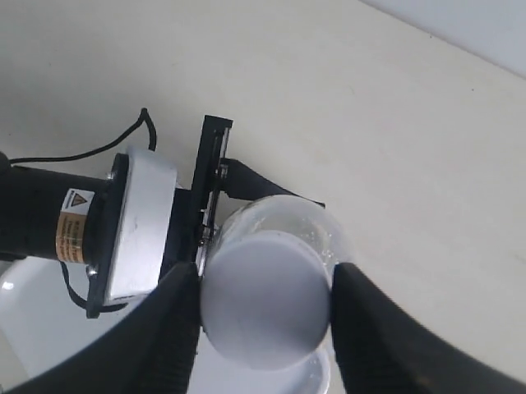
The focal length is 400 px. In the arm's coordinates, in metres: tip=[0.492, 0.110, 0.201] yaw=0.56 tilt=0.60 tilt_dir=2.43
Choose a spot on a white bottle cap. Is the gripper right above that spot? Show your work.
White bottle cap: pixel (265, 298)
Where the gripper would land: (309, 279)
Offset right in the picture ≈ 0.003 m
Offset up in the picture ≈ 0.001 m
Picture right, in the arm's axes = (cos(yaw), sin(yaw)) = (cos(0.56), sin(0.56)) = (0.847, 0.531)
Picture up, in the arm's axes = (-sin(yaw), cos(yaw)) = (-0.531, 0.847)
Move = offset right * picture right + offset up * picture up = 0.003 * (0.847, 0.531) + 0.001 * (-0.531, 0.847) = (0.002, 0.002) m
Target = tip + move = (0.492, 0.110) + (0.002, 0.002) = (0.494, 0.112) m
Distance to move = sqrt(0.002^2 + 0.002^2) = 0.003 m
Lined up (within 0.02 m)? 0.003 < 0.02, so yes
